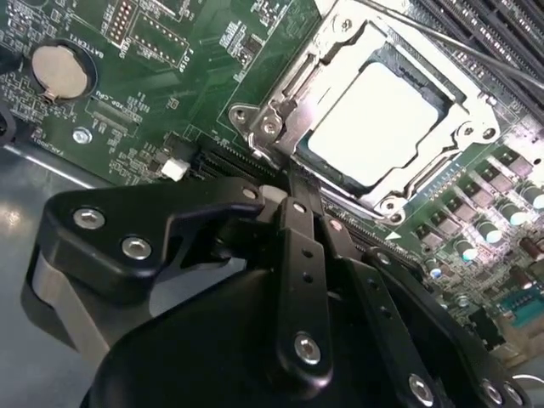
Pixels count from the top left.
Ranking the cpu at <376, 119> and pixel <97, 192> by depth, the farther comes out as the cpu at <376, 119>.
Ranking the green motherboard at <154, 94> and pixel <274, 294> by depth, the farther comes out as the green motherboard at <154, 94>.
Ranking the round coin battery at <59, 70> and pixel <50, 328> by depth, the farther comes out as the round coin battery at <59, 70>.
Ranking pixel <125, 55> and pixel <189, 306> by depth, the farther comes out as pixel <125, 55>.
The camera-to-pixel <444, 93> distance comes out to 135 mm.
